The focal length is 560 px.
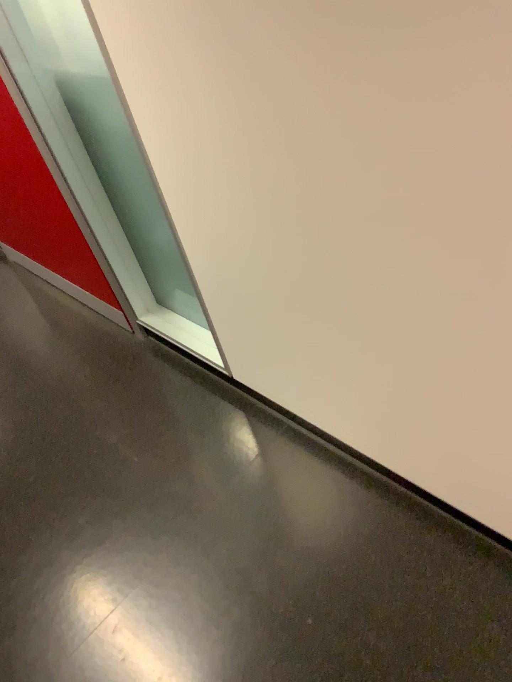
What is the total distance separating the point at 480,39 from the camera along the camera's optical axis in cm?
55

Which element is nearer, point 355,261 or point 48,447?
point 355,261

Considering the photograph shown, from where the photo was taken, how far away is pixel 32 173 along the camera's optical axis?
5.56 ft

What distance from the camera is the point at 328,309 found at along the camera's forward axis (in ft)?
3.40

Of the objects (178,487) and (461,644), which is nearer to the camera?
(461,644)

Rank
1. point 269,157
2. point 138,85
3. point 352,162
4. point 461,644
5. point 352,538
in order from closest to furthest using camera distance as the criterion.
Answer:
point 352,162 → point 269,157 → point 138,85 → point 461,644 → point 352,538

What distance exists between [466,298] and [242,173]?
16.6 inches

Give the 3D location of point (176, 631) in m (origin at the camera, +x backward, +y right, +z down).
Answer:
(-1.21, -0.17, 0.64)

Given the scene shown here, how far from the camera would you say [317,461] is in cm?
143

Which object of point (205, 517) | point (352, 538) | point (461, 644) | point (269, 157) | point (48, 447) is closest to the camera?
point (269, 157)

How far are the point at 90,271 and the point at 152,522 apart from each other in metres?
0.91

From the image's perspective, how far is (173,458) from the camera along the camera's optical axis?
1.54 meters

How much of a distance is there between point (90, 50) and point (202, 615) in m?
1.24

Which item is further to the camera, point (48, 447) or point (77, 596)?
point (48, 447)

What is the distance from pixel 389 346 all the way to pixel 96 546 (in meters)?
0.91

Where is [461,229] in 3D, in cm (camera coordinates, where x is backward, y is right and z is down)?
(-71, 26, -13)

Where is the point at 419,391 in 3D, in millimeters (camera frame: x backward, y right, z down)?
(-1003, 292, 103)

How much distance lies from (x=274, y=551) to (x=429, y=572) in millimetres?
338

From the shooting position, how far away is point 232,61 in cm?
80

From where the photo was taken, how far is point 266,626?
1.18 metres

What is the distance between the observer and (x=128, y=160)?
1.40 metres

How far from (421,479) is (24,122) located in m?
1.32

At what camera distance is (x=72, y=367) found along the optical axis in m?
1.92
